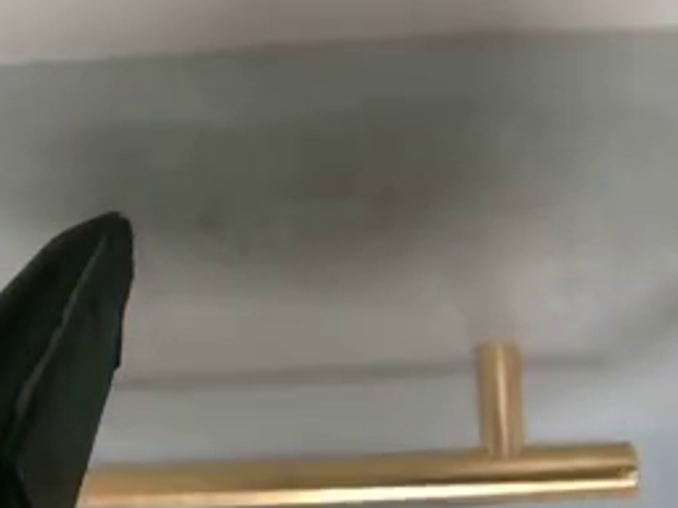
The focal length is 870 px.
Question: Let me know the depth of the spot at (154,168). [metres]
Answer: 0.125 metres.

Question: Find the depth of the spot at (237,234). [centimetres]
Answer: 14.3 centimetres.

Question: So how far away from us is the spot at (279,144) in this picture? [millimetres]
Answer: 120 millimetres.

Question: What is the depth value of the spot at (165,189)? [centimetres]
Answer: 13.0 centimetres.

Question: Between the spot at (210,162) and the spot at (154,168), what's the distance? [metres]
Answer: 0.008 metres.

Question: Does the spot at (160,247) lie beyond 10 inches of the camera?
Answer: No.

